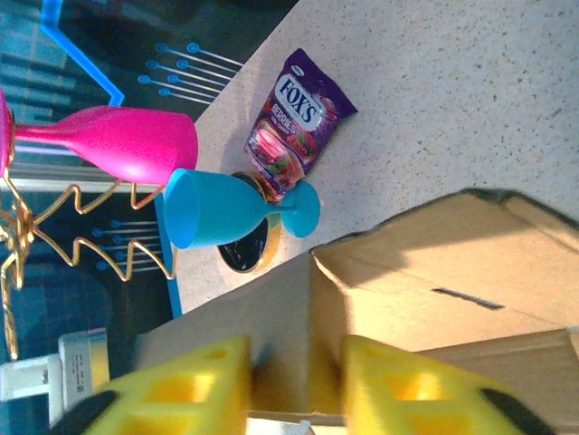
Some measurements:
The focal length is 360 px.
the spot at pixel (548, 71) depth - 26.3 cm
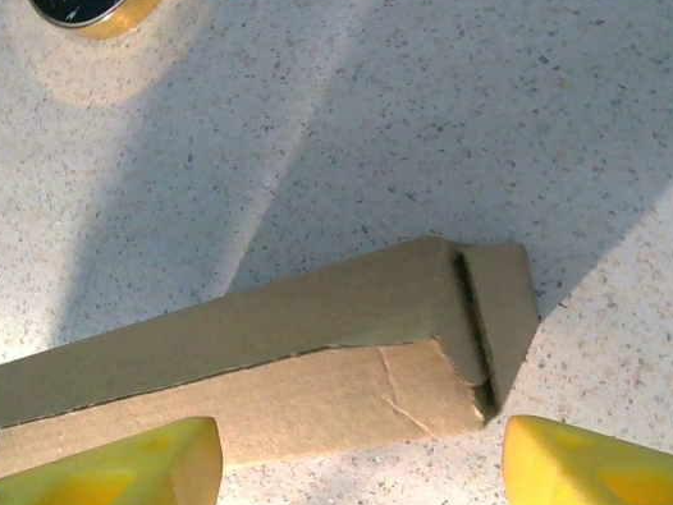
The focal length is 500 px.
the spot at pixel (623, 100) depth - 22.4 cm
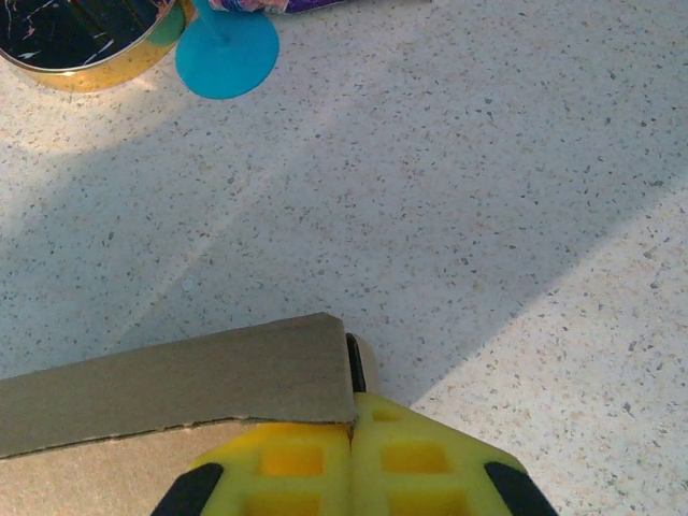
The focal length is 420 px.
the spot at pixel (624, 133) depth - 25.1 cm
